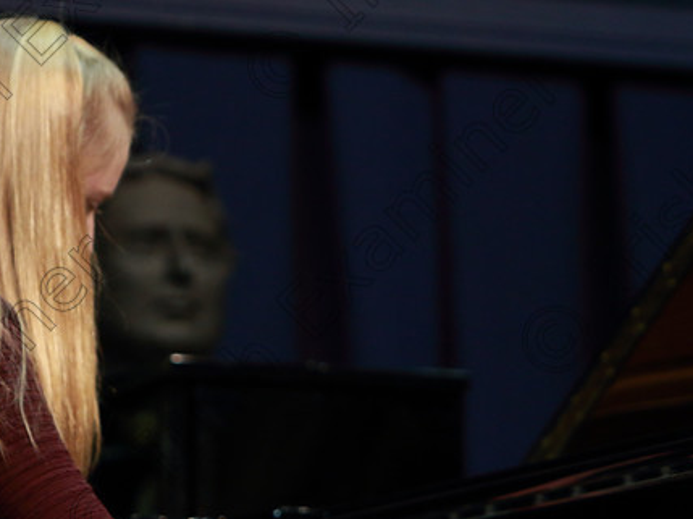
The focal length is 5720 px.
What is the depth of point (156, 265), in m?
9.149
